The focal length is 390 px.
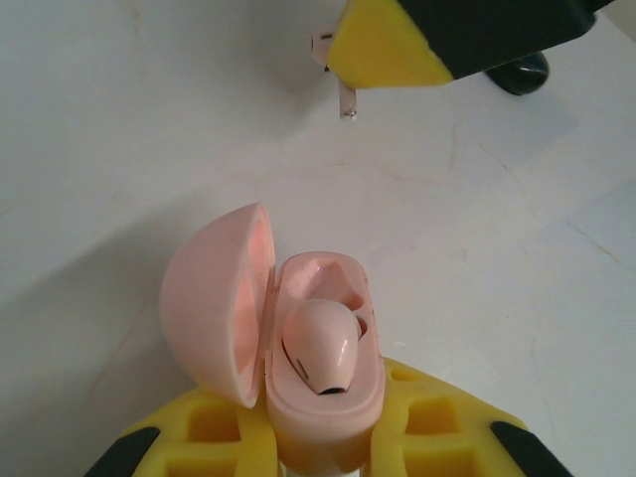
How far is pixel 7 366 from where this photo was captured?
8.4 centimetres

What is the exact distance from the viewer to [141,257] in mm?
107

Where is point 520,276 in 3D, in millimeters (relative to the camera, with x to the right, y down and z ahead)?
(90, 17, 174)

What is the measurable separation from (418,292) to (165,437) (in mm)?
104

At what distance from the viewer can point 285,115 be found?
6.17 inches

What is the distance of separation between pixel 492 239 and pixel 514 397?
0.225 ft

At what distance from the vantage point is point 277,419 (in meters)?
0.061

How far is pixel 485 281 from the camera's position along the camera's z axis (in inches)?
6.40

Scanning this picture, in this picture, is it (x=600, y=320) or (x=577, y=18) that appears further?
(x=600, y=320)

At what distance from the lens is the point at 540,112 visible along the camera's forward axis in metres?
0.265

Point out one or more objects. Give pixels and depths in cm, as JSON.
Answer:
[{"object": "pink case", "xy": [323, 402], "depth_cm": 6.0}, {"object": "lid", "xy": [214, 298], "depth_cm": 6.0}]

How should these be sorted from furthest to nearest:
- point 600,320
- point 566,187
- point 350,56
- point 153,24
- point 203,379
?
1. point 566,187
2. point 600,320
3. point 153,24
4. point 350,56
5. point 203,379

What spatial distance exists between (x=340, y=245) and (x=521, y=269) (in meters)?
0.094

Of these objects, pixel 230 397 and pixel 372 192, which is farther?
pixel 372 192

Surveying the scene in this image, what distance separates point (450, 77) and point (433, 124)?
9.7 centimetres

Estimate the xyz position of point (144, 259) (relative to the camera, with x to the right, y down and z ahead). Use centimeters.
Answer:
(-4.8, 0.6, 10.7)

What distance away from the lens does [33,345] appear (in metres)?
0.088

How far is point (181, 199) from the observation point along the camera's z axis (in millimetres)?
120
